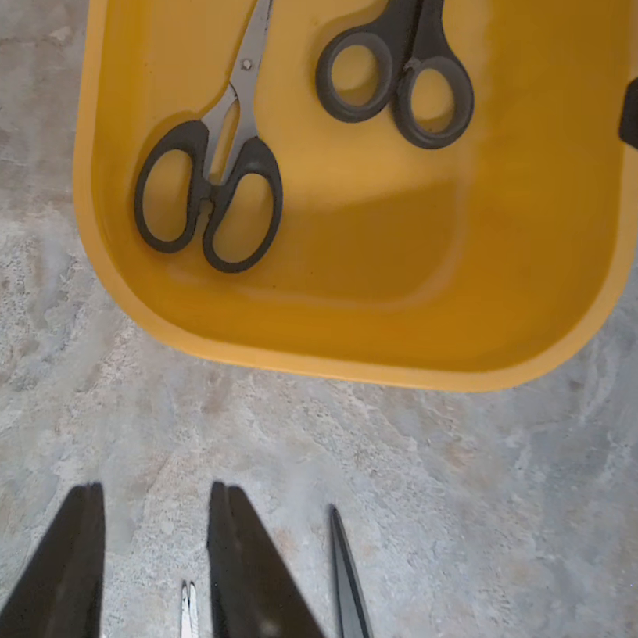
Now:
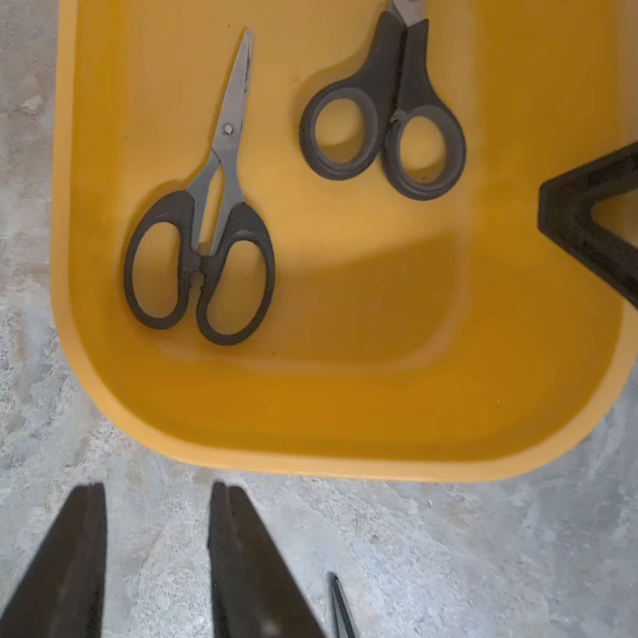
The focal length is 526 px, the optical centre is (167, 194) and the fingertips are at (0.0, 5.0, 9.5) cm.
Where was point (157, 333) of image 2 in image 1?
[164, 256]
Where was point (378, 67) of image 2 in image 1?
[396, 16]
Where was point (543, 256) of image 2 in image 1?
[542, 206]
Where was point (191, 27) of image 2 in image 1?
out of view
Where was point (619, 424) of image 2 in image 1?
[610, 375]
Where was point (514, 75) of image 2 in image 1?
[530, 30]
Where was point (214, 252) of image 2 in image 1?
[224, 182]
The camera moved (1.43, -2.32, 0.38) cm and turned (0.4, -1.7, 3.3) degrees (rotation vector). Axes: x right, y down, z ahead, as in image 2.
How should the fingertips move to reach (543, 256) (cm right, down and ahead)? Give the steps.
In image 1: (542, 206)
Lens distortion: small
Corrected for the turn = (542, 206) rotated by (-0.4, 1.7, -3.3) degrees = (566, 187)
Disparity in y = 187 - 256 = -69 px
Pixels from centre = 187 - 194 = -7 px
Depth = (focal length * move down - pixels from centre * move ahead) / disparity = (526 * (-2.32) - (-7) * 0.38) / (-69) = (-1220.32 - (-2.66)) / (-69) = -1217.66 / (-69) = 17.6 cm
Right of the camera ≈ 12.6 cm
Down from the camera ≈ 1.9 cm
Offset = (right, down, depth) - fingertips = (12.6, 1.9, 17.6) - (0.0, 5.0, 9.5) = (12.6, -3.1, 8.1) cm
Between the fingers? no
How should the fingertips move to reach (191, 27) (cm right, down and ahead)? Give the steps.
In image 1: out of view, so can't triangulate
Depth ≈ 20.9 cm
Right of the camera ≈ 0.9 cm
Down from the camera ≈ -6.2 cm
Offset = (right, down, depth) - fingertips = (0.9, -6.2, 20.9) - (0.0, 5.0, 9.5) = (0.9, -11.2, 11.4) cm
Between the fingers? no
